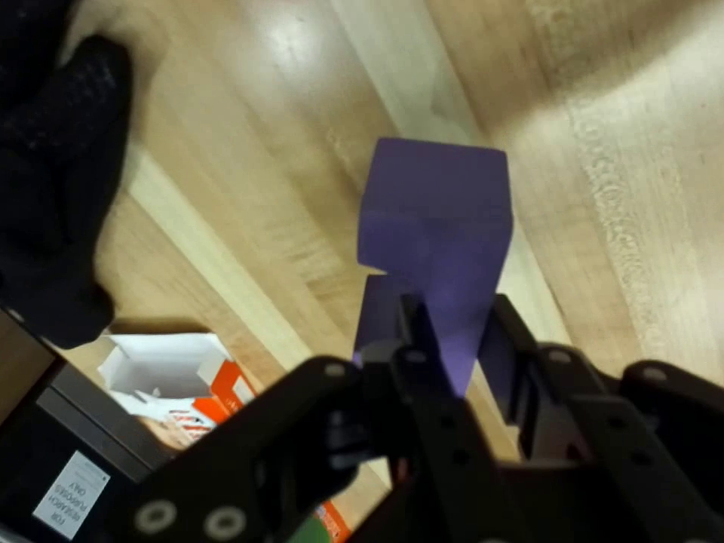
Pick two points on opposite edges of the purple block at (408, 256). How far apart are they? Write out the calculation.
True span ≈ 3.9 cm
Edge pixels: (358, 246), (500, 275)
Span in pixels = √((500 - 358)² + (275 - 246)²) = 145 px
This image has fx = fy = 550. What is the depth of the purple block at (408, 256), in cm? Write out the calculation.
Depth = focal length × true span / span in pixels = 550 × 3.9 / 145 = 14.8 cm
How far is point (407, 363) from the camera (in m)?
0.12
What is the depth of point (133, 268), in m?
0.30
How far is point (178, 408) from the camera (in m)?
0.33
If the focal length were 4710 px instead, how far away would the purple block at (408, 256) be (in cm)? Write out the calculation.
Depth = focal length × true span / span in pixels = 4710 × 3.9 / 145 = 126.7 cm
